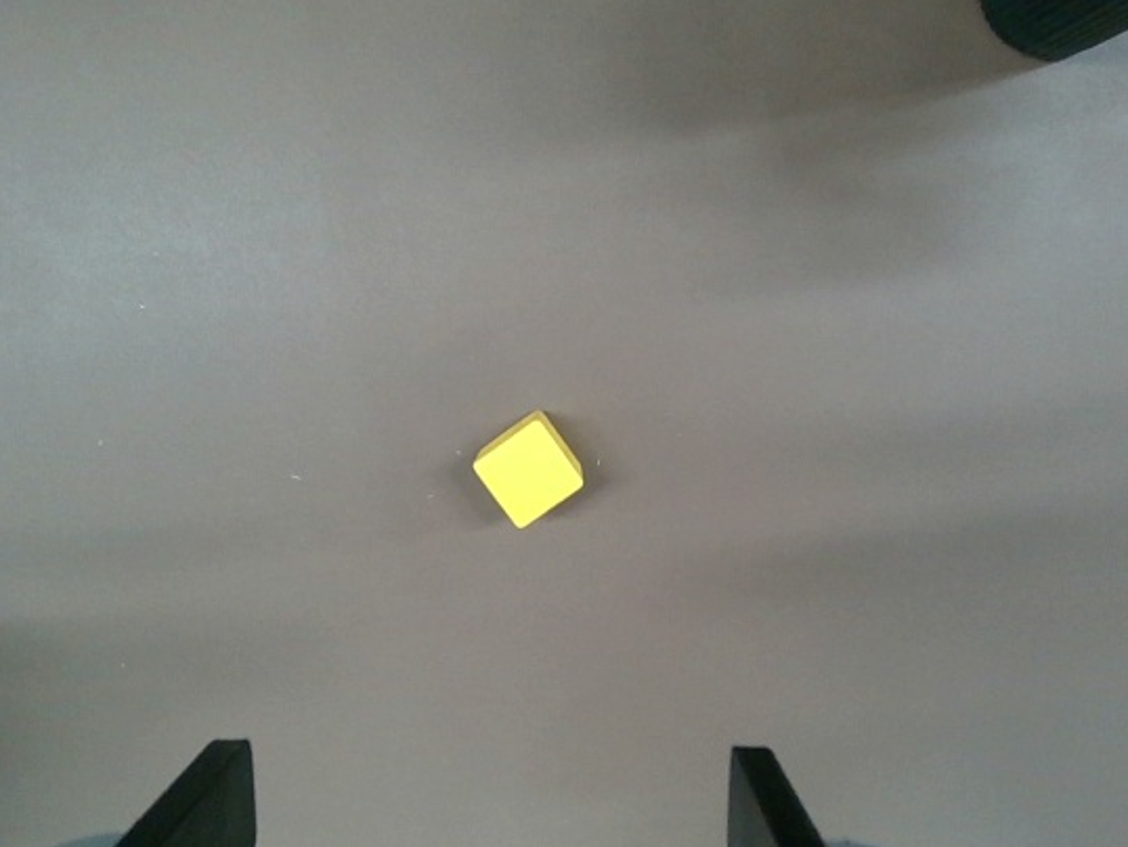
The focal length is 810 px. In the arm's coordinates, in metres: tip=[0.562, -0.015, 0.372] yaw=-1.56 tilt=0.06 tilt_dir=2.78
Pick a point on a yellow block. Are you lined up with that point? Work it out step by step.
Yellow block: at (531, 472)
Where the gripper would land: (541, 476)
Offset right in the picture ~ -0.006 m
Offset up in the picture ~ 0.003 m
Picture right, in the arm's axes = (cos(yaw), sin(yaw)) = (cos(-1.56), sin(-1.56)) = (0.011, -1.000)
Picture up, in the arm's axes = (-sin(yaw), cos(yaw)) = (1.000, 0.011)
Move = offset right * picture right + offset up * picture up = -0.006 * (0.011, -1.000) + 0.003 * (1.000, 0.011) = (0.003, 0.006) m
Target = tip + move = (0.562, -0.015) + (0.003, 0.006) = (0.565, -0.009) m
Length of the move = sqrt(0.003**2 + 0.006**2) = 0.007 m
Lined up (within 0.02 m)? 0.007 < 0.02, so yes
